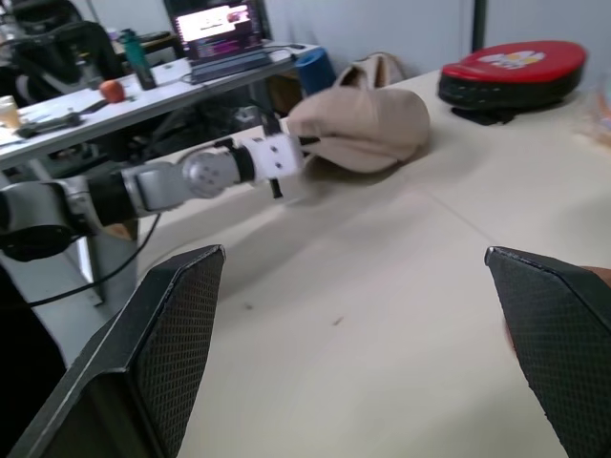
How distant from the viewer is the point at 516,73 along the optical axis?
600mm

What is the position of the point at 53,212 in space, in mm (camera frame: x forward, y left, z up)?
(371, 246, 16)

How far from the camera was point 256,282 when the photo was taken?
0.413 m

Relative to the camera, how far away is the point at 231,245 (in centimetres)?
47.7

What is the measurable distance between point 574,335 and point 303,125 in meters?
0.494

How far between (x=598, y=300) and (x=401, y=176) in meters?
0.485

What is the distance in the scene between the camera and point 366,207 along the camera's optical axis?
489 millimetres

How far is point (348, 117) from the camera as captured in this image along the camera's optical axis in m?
0.521

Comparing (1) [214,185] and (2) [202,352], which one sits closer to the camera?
(2) [202,352]

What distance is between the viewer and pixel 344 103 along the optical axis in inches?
20.87

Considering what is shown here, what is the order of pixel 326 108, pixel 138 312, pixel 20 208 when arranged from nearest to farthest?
pixel 138 312, pixel 20 208, pixel 326 108

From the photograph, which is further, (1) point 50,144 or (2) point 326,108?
(1) point 50,144

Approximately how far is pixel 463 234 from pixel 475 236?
0.013 meters

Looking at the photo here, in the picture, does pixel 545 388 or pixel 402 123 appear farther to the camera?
pixel 402 123

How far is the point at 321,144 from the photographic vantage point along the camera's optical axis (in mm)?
524

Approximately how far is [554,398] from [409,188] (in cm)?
44.9

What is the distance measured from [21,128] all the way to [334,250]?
3.788ft

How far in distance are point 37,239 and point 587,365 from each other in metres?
0.434

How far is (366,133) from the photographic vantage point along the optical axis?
51.8cm

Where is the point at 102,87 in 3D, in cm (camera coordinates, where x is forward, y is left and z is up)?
(126.6, 67.2, 48.0)

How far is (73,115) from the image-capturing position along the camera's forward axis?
3.805 ft

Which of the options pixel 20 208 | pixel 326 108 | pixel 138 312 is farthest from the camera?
pixel 326 108

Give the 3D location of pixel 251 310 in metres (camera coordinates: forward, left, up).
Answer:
(0.380, 0.049, -0.083)
